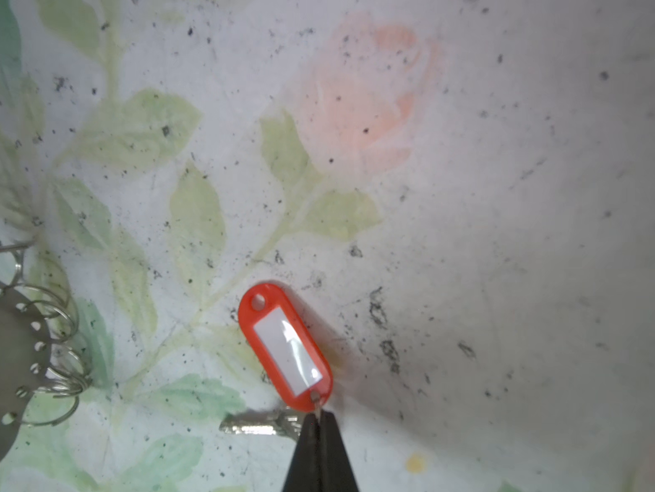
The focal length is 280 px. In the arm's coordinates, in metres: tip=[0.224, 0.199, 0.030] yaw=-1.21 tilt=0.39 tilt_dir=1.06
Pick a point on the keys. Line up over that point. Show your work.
Keys: at (260, 424)
Spot straight below the gripper: (325, 399)
Gap right in the picture ~ -0.030 m
Gap up in the picture ~ -0.019 m
Picture right, in the arm's axes = (cos(yaw), sin(yaw)) = (cos(-1.21), sin(-1.21)) = (0.353, -0.936)
Picture up, in the arm's axes = (-sin(yaw), cos(yaw)) = (0.936, 0.353)
Move = gap right * picture right + gap up * picture up = -0.030 * (0.353, -0.936) + (-0.019) * (0.936, 0.353) = (-0.028, 0.021) m
Target = tip + move = (0.224, 0.199) + (-0.028, 0.021) = (0.196, 0.220) m
Length of the move = sqrt((-0.028)**2 + 0.021**2) = 0.035 m
Lined up before moving (within 0.02 m)? 0.035 >= 0.02, so no
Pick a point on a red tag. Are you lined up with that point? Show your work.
Red tag: at (285, 344)
Spot straight below the gripper: (325, 399)
Gap right in the picture ~ -0.015 m
Gap up in the picture ~ 0.019 m
Picture right, in the arm's axes = (cos(yaw), sin(yaw)) = (cos(-1.21), sin(-1.21)) = (0.353, -0.936)
Picture up, in the arm's axes = (-sin(yaw), cos(yaw)) = (0.936, 0.353)
Move = gap right * picture right + gap up * picture up = -0.015 * (0.353, -0.936) + 0.019 * (0.936, 0.353) = (0.012, 0.021) m
Target = tip + move = (0.224, 0.199) + (0.012, 0.021) = (0.236, 0.220) m
Length of the move = sqrt(0.012**2 + 0.021**2) = 0.024 m
Lined up (within 0.02 m)? 0.024 >= 0.02, so no
